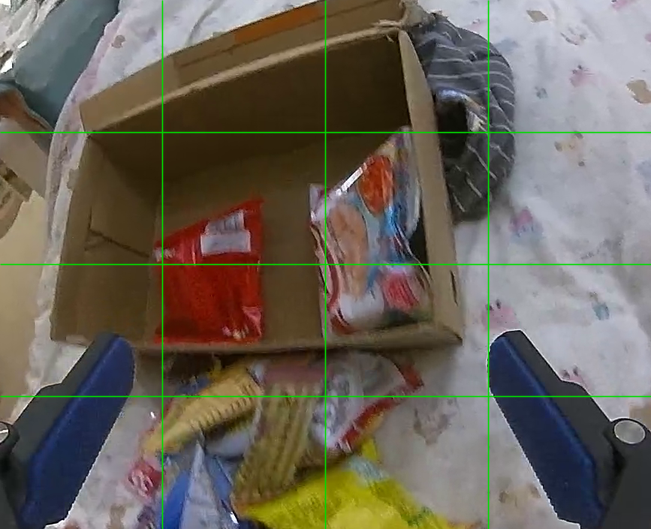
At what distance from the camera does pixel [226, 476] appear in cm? about 22.0 centimeters
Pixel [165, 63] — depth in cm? about 46.9 centimeters
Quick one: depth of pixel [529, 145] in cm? about 32.0 centimeters
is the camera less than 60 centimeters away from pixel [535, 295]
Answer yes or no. yes
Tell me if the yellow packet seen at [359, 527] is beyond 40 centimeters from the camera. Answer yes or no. no
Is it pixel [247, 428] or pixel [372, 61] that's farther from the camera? pixel [372, 61]
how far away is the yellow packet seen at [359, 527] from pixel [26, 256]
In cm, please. about 191.5 centimeters
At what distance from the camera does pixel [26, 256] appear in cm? about 163.6 centimeters
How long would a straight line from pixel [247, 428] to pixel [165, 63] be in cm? about 41.9 centimeters
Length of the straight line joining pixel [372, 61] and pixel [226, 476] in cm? about 26.4 centimeters
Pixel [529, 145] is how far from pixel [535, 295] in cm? about 12.2 centimeters
